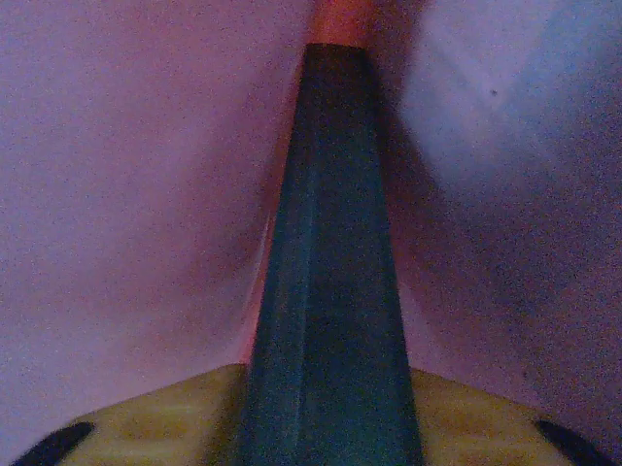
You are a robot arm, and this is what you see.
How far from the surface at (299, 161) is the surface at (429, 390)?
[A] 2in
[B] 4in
A
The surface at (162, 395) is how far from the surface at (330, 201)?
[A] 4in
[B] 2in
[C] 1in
B
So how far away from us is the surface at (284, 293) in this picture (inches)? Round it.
3in
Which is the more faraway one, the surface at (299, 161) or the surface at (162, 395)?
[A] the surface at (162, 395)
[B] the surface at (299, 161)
B
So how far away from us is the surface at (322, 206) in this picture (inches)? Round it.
3in
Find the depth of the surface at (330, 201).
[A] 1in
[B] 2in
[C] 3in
C
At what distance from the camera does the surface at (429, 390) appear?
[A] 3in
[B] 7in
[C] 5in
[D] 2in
A
